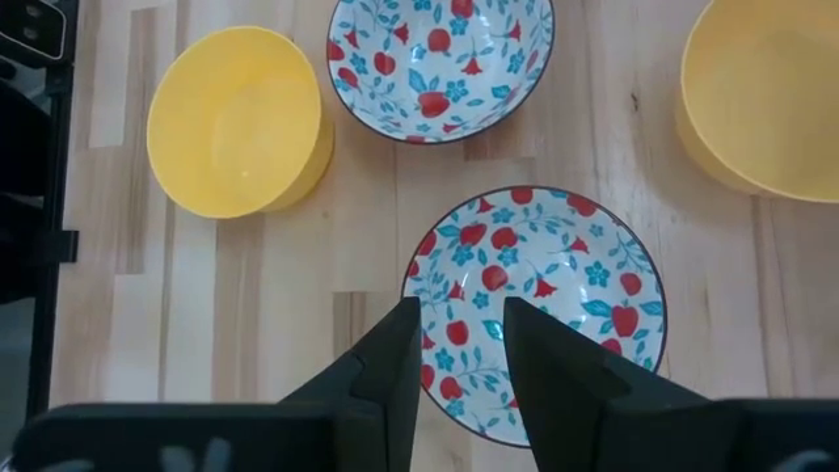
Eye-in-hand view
[request] How far to the side of the end effector does the yellow bowl at pixel (240, 137) lie? Use a full sentence.
[reply] In the left-right direction, the yellow bowl at pixel (240, 137) is displaced from the claw by 5.5 inches left.
[request] how far in front of the tool tip is the yellow bowl at pixel (240, 137), along the approach
Use a full sentence.
[reply] The approach-axis offset between the TCP and the yellow bowl at pixel (240, 137) is 8.3 inches.
[request] What does the arm have to do, in the gripper's frame, to bring its fingertips to the top floral bowl at pixel (438, 60)? Use a full sentence.
[reply] Relative to the gripper's fingertips, the top floral bowl at pixel (438, 60) is positioned 0.0 inches left, 2.6 inches up and 7.7 inches forward.
